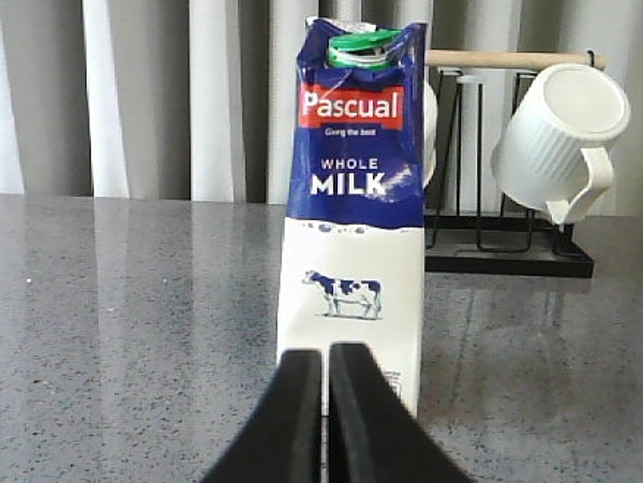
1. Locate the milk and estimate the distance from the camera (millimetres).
<353, 225>, 334 mm
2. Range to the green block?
The camera can't see the green block from here.
